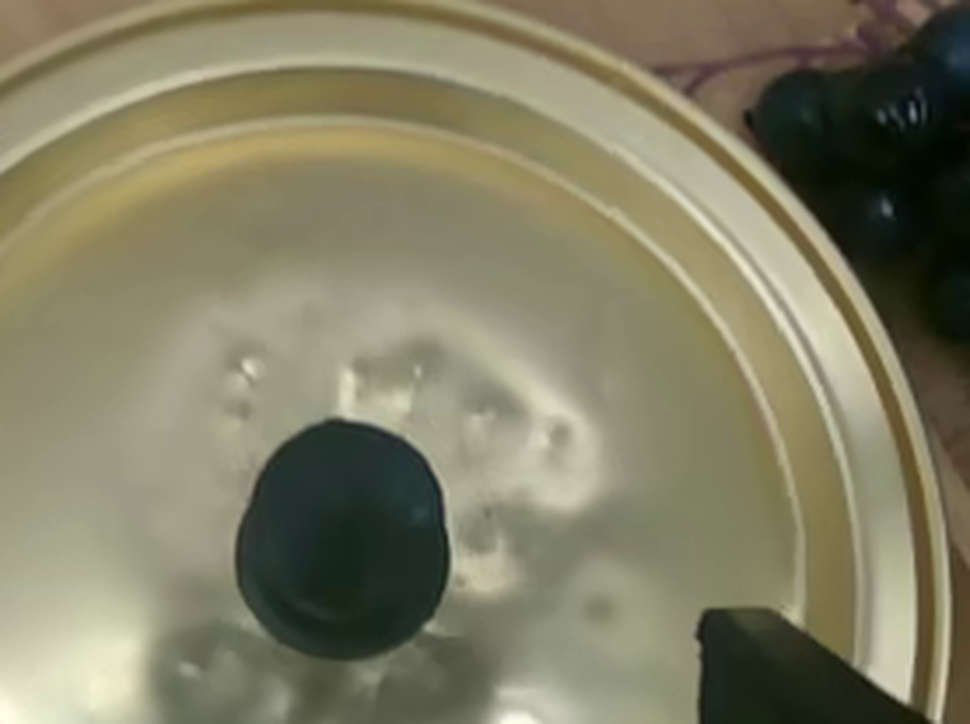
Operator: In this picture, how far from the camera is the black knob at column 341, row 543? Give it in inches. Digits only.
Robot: 6.2
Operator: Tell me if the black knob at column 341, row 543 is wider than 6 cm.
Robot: no
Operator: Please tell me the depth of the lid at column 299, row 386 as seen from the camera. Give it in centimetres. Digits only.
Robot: 19.1
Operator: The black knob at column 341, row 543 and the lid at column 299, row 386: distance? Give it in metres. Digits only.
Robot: 0.039
